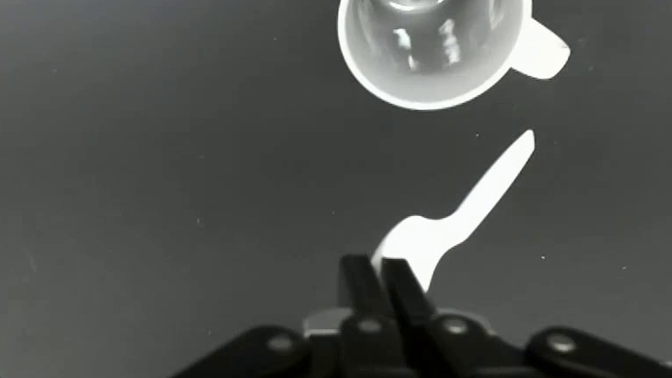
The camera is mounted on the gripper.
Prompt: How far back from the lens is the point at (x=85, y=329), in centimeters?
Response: The point at (x=85, y=329) sits about 60.0 cm away.

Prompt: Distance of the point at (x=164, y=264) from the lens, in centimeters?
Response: Depth: 55.2 cm.

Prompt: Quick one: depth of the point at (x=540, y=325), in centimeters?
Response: Around 57.1 cm.

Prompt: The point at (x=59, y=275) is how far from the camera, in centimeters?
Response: Approximately 56.4 cm.

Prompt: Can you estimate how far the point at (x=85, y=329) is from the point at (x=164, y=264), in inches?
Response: It comes to 5.0 in.

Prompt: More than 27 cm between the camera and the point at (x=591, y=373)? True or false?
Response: False

